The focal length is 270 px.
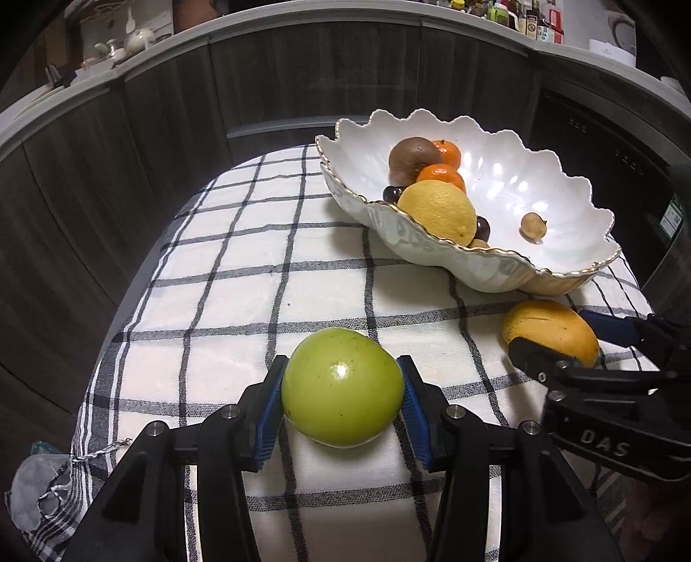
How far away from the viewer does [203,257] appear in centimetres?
20.6

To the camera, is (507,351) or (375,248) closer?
(507,351)

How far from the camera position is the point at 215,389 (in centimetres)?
13.4

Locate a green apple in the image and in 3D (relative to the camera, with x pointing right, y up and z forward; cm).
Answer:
(343, 387), at (0.0, -3.0, 8.3)

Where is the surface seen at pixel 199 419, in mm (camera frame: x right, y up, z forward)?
(-81, -70, 122)

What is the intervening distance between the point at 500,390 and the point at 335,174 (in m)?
0.166

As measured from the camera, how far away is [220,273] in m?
0.193

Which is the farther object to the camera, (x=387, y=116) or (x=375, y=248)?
(x=387, y=116)

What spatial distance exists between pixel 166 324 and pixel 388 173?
0.254 m

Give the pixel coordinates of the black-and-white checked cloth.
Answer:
(242,281)

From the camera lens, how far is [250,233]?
0.224 meters

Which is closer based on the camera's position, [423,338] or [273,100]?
[423,338]

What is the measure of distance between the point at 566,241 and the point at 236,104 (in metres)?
0.855

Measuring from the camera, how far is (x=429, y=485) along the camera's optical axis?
100mm

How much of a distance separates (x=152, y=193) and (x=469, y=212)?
110.4cm

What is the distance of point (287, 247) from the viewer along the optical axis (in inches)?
8.26

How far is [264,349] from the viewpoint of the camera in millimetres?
152

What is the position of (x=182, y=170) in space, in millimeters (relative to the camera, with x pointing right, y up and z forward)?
(-575, 443, 756)

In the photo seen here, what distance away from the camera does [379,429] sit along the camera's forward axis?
8.5 centimetres
